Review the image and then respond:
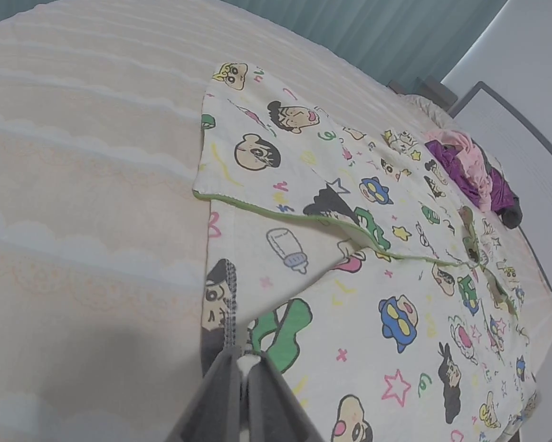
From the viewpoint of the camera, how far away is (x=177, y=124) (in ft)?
0.608

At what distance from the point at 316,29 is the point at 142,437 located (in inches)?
69.06

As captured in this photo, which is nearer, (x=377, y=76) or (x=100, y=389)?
(x=100, y=389)

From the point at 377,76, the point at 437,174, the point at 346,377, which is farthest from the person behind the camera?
the point at 377,76

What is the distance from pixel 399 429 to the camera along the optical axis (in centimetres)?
11.1

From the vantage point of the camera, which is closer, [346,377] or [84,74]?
[346,377]

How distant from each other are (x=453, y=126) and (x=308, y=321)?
154.8 centimetres

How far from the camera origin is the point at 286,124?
27.3cm

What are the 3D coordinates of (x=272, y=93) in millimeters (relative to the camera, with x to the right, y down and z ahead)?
(-1, -152, 274)

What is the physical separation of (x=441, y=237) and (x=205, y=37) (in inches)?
19.82

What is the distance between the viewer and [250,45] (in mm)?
462

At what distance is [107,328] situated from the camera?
84mm

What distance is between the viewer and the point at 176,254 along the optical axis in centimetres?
12.1

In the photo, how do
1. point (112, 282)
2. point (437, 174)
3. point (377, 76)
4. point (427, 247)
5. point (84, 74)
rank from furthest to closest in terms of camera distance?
point (377, 76)
point (437, 174)
point (427, 247)
point (84, 74)
point (112, 282)

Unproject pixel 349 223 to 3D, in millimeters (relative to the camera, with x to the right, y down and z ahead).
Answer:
(54, 2, 181)

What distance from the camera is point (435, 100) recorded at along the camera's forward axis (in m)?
1.525

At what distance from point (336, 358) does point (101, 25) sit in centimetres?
48.5

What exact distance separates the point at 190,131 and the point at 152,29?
0.299 metres

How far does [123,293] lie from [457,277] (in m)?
0.349

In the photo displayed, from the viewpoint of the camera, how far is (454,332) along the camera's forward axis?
0.205 m

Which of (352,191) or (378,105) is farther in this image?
(378,105)

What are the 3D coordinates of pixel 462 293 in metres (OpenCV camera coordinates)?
(0.228, 0.085, 0.257)

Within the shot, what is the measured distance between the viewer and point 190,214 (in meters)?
0.140
